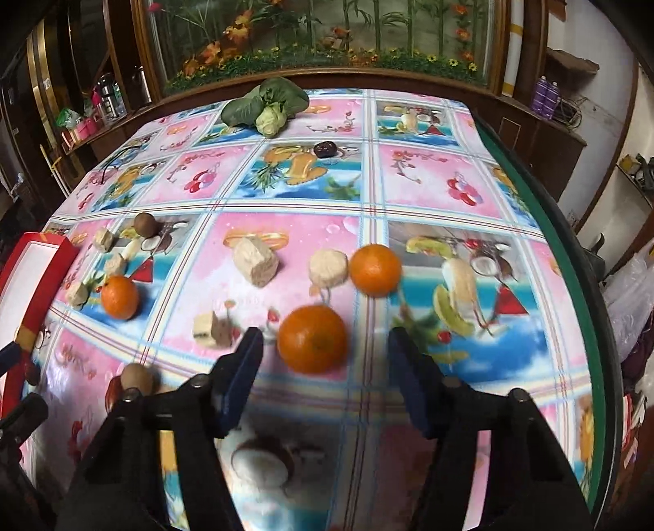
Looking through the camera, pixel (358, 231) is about 18.9cm away.
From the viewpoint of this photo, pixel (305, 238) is 18.7cm away.
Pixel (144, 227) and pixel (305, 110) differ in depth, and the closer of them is pixel (144, 227).
